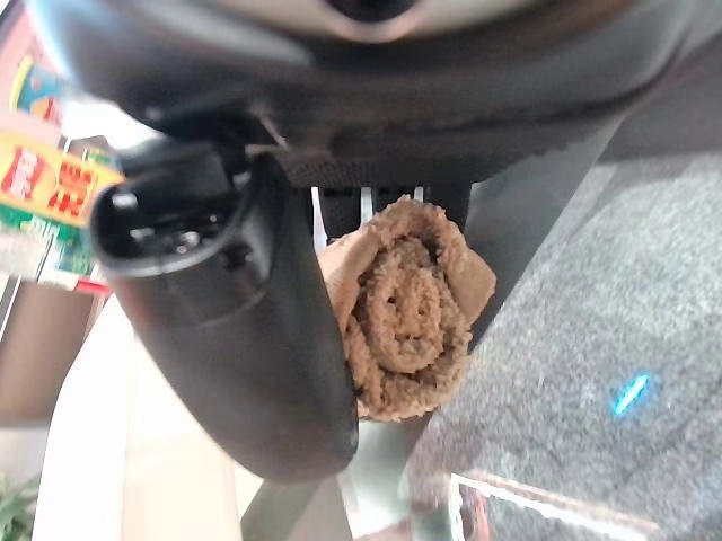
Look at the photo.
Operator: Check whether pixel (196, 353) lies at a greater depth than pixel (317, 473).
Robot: no
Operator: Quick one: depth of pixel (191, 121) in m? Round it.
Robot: 0.05
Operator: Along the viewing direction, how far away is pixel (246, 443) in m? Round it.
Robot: 0.08
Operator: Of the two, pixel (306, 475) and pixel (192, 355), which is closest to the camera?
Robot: pixel (192, 355)
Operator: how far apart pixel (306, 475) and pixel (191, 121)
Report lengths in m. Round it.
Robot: 0.08
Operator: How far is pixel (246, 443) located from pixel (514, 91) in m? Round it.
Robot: 0.09
